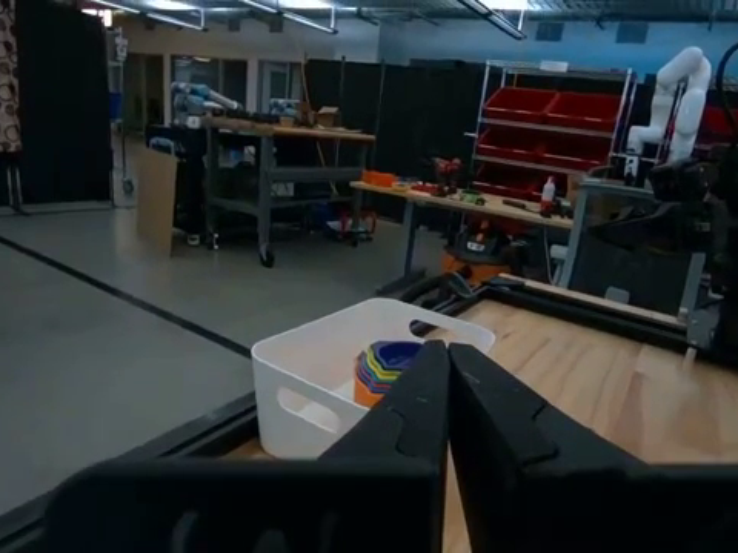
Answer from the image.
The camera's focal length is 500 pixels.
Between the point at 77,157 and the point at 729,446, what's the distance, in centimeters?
547.8 cm.

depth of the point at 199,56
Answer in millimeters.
5357 mm.

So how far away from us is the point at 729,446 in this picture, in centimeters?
44.3 cm.

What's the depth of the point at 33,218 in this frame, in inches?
171.3 in.

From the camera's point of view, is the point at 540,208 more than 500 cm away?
No.

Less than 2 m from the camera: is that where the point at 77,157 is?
No.

